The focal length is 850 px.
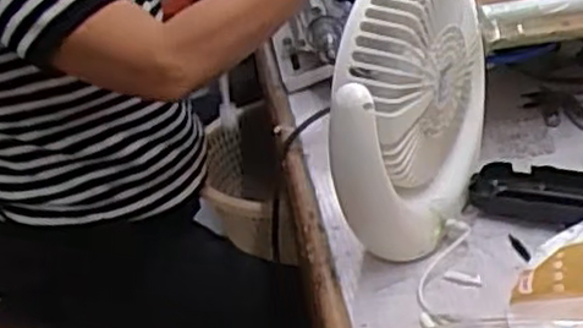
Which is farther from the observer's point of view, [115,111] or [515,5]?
[115,111]

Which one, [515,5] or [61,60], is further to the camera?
[61,60]

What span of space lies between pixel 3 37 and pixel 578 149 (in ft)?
1.783

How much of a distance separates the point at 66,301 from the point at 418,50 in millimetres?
608

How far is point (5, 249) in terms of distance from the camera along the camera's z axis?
39.83 inches

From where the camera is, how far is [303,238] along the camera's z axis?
68.8 centimetres

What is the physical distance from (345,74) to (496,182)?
0.210m

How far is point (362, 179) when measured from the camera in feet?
1.965

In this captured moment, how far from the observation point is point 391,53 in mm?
562

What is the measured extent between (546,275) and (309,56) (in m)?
0.466

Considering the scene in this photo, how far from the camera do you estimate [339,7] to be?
0.899 m

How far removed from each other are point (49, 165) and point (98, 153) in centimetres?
5.1

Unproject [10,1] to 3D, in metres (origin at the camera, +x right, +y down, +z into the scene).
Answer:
(-0.249, -0.146, 0.791)

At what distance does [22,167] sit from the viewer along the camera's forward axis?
97.1 cm

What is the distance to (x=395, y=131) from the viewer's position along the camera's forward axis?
0.576 metres

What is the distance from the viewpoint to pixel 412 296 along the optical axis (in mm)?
618

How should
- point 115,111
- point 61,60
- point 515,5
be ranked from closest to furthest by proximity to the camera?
point 515,5
point 61,60
point 115,111

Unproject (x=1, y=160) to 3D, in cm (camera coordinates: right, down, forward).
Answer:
(-31.2, -0.5, 97.7)

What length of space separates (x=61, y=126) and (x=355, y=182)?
439 millimetres

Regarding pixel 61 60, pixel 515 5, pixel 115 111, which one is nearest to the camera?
pixel 515 5

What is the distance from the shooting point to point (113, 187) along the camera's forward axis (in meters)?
0.981

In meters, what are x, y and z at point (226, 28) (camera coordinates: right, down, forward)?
(-0.056, -0.120, 0.759)
